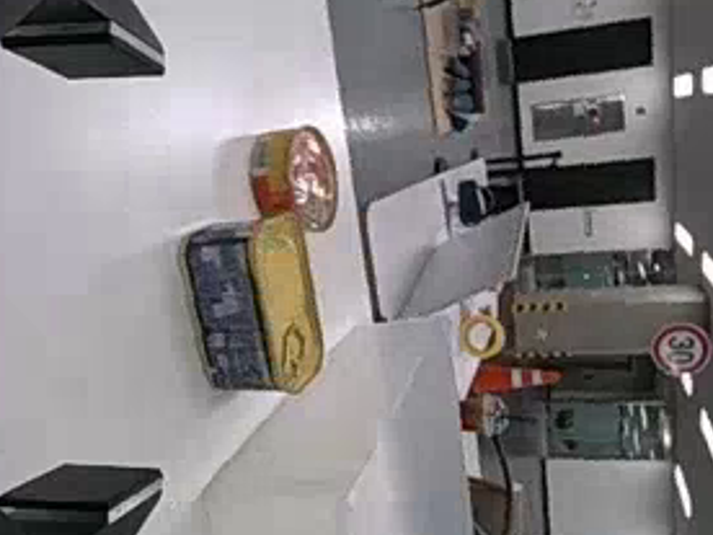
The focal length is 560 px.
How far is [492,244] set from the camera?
1088mm

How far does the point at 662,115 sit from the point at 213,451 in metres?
10.928

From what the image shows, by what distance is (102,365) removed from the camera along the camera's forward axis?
275mm

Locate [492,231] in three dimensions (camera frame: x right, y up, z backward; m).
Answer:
(0.291, 0.077, -1.167)

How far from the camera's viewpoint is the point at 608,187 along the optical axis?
393.91 inches

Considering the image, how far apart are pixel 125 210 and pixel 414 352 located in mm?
244

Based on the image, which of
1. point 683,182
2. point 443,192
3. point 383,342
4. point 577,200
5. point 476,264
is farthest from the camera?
point 577,200

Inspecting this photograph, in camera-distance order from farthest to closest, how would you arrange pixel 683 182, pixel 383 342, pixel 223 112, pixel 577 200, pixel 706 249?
pixel 577 200 → pixel 683 182 → pixel 706 249 → pixel 383 342 → pixel 223 112

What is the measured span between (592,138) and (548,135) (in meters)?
0.804

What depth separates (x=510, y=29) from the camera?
9.936 metres

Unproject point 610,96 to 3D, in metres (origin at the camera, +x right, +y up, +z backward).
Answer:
(4.589, 3.089, -9.579)

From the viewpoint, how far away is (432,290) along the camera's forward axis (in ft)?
3.415

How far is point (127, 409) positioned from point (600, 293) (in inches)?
335.95

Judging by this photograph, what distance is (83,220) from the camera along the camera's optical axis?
27.2cm

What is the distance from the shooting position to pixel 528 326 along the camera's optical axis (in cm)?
816.5

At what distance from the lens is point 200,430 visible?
332 millimetres

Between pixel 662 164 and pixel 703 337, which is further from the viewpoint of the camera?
pixel 662 164

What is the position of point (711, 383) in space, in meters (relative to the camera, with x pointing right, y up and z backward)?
(4.853, -1.599, -7.046)

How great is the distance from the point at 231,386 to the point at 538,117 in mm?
10819

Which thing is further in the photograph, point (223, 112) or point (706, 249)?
point (706, 249)

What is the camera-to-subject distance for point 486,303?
189.7 centimetres

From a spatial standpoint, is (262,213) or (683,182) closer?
(262,213)

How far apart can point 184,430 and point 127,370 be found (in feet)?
0.178
